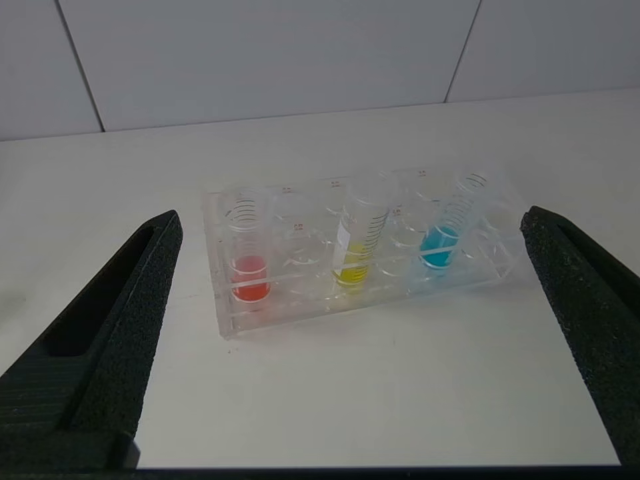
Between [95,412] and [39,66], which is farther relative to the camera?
[39,66]

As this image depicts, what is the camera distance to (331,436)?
289mm

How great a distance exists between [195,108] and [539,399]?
16.43 inches

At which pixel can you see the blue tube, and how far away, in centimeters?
(445, 231), 36.9 centimeters

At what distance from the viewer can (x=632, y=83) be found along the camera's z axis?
2.004 ft

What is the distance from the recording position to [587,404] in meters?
0.32

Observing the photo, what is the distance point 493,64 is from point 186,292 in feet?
1.45

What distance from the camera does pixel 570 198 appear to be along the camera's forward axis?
1.500 ft

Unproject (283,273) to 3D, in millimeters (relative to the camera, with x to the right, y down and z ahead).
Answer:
(-29, 26, 343)

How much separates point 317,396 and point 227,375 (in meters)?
0.07

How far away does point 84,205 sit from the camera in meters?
0.39

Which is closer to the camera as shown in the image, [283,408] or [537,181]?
[283,408]

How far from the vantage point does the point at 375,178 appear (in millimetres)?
443

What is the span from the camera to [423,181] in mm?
450

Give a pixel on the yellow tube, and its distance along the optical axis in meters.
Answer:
[359,247], 0.336 meters

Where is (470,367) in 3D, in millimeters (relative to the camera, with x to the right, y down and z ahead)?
(115, 97, 330)

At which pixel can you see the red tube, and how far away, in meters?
(248, 267), 0.316 meters

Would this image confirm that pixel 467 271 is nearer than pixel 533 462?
No

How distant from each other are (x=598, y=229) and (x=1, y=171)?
58.9 centimetres

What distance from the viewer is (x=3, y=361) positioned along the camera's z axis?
30.1 centimetres
